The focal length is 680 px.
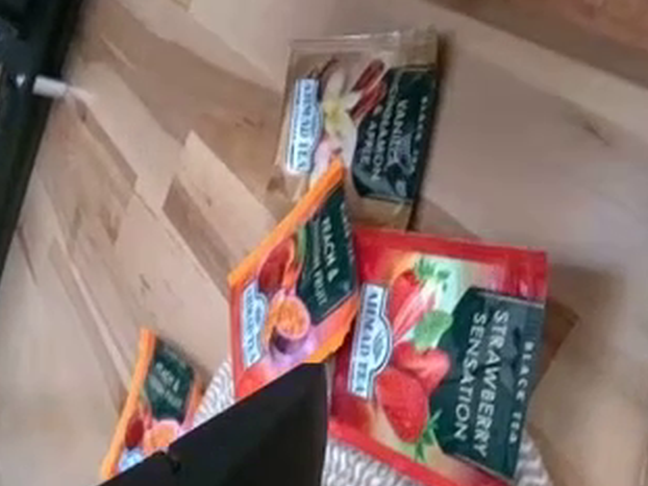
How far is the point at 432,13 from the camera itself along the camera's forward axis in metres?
0.214

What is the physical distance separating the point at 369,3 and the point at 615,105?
0.113 meters

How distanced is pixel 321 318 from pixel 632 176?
0.331 ft

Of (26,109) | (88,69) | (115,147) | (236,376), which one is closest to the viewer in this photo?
(236,376)

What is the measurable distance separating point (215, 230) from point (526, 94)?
16.7cm

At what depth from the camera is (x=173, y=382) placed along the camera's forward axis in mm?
309

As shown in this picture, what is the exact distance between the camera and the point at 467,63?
19.8cm

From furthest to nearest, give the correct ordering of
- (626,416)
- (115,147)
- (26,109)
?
1. (26,109)
2. (115,147)
3. (626,416)

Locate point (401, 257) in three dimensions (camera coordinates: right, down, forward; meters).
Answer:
(0.022, 0.004, 0.189)

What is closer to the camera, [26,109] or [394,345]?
[394,345]

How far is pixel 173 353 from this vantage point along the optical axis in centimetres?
32.3

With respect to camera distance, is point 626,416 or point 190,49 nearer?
point 626,416

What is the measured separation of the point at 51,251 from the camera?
0.483m

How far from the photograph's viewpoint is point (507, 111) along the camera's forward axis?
0.183 m

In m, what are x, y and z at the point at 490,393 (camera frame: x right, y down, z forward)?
(0.040, 0.036, 0.155)

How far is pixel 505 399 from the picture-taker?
152mm

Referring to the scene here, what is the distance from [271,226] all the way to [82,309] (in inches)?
7.87

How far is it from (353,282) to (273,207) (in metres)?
0.076

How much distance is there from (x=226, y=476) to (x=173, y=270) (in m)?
0.272

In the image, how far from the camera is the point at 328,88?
9.49 inches

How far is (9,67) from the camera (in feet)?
1.737

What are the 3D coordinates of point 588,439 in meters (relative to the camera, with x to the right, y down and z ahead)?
(0.062, 0.046, 0.150)
